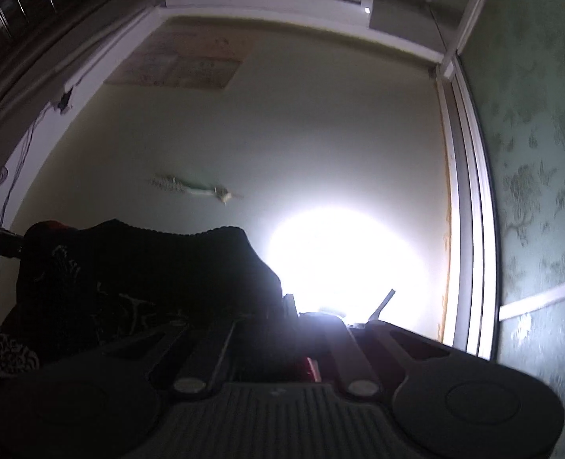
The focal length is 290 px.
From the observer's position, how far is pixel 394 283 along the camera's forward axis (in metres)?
0.596

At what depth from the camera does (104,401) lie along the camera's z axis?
0.045 m

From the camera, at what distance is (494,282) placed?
1.562 feet

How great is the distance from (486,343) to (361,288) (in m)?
0.300

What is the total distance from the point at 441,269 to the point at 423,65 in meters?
0.812

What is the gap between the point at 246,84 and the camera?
0.798 metres

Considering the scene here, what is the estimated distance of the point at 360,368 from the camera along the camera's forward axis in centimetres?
6.2

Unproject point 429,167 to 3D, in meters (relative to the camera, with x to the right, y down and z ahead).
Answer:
(0.406, -0.175, 0.721)

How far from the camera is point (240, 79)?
0.805 m

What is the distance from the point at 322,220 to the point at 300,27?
0.813 meters

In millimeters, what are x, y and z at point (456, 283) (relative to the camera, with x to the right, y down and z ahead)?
(397, 119, 571)

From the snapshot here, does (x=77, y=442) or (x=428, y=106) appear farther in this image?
(x=428, y=106)

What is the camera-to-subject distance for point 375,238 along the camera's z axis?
2.087 ft

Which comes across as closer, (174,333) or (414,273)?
(174,333)

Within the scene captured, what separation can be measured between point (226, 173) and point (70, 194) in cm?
46.8

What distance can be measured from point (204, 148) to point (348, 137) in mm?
380

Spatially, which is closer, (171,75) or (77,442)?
(77,442)

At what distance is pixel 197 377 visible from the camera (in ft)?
0.193

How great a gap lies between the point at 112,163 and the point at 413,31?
114.0 centimetres

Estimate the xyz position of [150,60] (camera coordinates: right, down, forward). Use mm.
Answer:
(-472, -614, 838)

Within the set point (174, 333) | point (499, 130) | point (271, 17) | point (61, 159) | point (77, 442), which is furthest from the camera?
point (271, 17)

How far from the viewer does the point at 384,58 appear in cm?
89.2

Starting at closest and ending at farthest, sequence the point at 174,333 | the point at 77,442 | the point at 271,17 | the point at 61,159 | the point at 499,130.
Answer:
the point at 77,442 < the point at 174,333 < the point at 499,130 < the point at 61,159 < the point at 271,17
